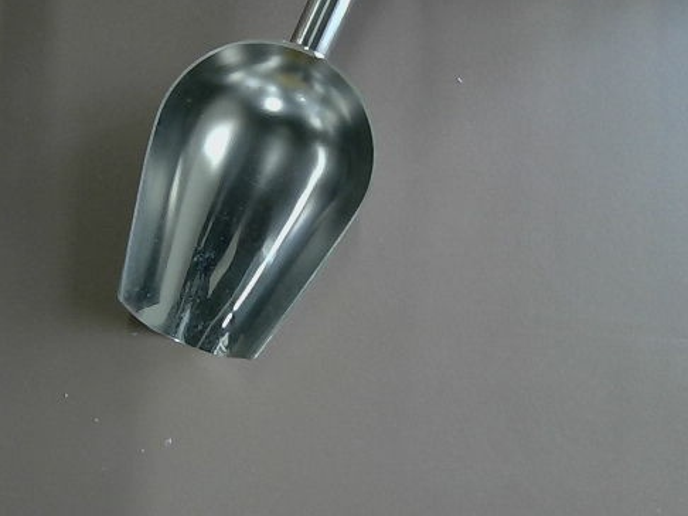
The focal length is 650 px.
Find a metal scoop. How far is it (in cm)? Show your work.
Pixel: (259, 158)
Endpoints: (181, 76), (371, 139)
Apparent size = sqrt((371 - 181)**2 + (139 - 76)**2) = 200 px
Actual size ~ 8.8 cm
Depth = focal length * actual size / apparent size = 650 * 8.8 / 200 = 28.6 cm
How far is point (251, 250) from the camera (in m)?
0.299
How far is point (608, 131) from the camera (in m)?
0.332
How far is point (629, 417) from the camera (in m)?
0.331
